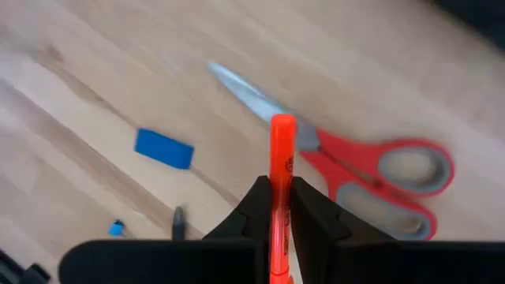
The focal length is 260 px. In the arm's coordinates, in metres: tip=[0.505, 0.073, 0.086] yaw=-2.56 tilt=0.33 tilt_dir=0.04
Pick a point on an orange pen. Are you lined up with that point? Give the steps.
Orange pen: at (282, 130)
Where the gripper would land: (299, 148)
Offset right in the image ≈ 0.003 m
Offset up in the image ≈ 0.025 m
Image right, in the arm's axes = (cos(yaw), sin(yaw)) = (cos(-2.56), sin(-2.56)) = (-0.836, -0.549)
Image up, in the arm's axes = (-sin(yaw), cos(yaw)) = (0.549, -0.836)
Move = offset right × image right + offset up × image up = 0.003 × (-0.836, -0.549) + 0.025 × (0.549, -0.836) = (0.011, -0.023) m
Goal = tip + move = (0.505, 0.073) + (0.011, -0.023) = (0.516, 0.050) m
Length of the move = √(0.011² + (-0.023)²) = 0.025 m
Lined up (within 0.02 m)? 0.025 ≥ 0.02, so no
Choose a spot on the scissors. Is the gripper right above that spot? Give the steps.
Scissors: at (349, 161)
Where the gripper would land: (299, 148)
Offset right in the image ≈ 0.035 m
Offset up in the image ≈ -0.006 m
Image right, in the arm's axes = (cos(yaw), sin(yaw)) = (cos(-2.56), sin(-2.56)) = (-0.836, -0.549)
Image up, in the arm's axes = (-sin(yaw), cos(yaw)) = (0.549, -0.836)
Move = offset right × image right + offset up × image up = 0.035 × (-0.836, -0.549) + (-0.006) × (0.549, -0.836) = (-0.033, -0.014) m
Goal = tip + move = (0.505, 0.073) + (-0.033, -0.014) = (0.472, 0.059) m
Length of the move = √((-0.033)² + (-0.014)²) = 0.036 m
Lined up (within 0.02 m)? 0.036 ≥ 0.02, so no
